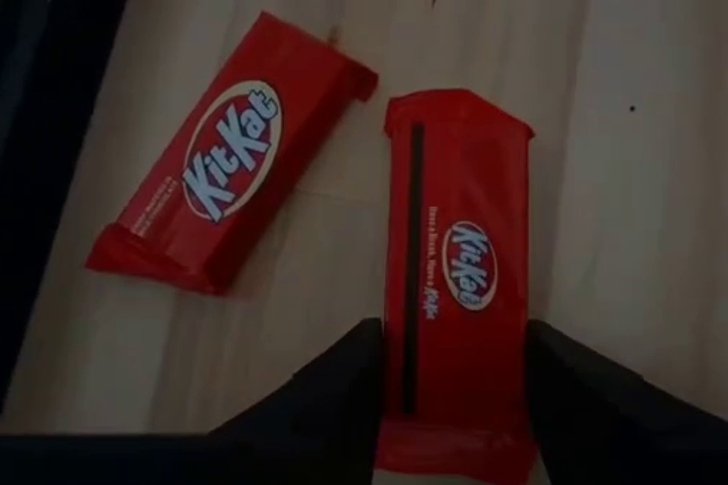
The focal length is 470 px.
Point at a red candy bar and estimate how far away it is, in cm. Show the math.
Pixel: (457, 432)
Endpoints: (455, 474), (465, 91)
Span in the image = √((465 - 455)² + (474 - 91)²) = 383 px
Physical span ≈ 7.8 cm
Distance = focal length · physical span / span in the image = 470 · 7.8 / 383 = 9.6 cm
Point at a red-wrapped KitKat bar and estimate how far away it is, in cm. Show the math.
Pixel: (182, 234)
Endpoints: (152, 278), (323, 44)
Span in the image = √((323 - 152)² + (278 - 44)²) = 290 px
Physical span ≈ 6.4 cm
Distance = focal length · physical span / span in the image = 470 · 6.4 / 290 = 10.4 cm
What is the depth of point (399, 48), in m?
0.112
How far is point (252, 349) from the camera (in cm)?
10.5
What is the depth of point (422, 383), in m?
0.089
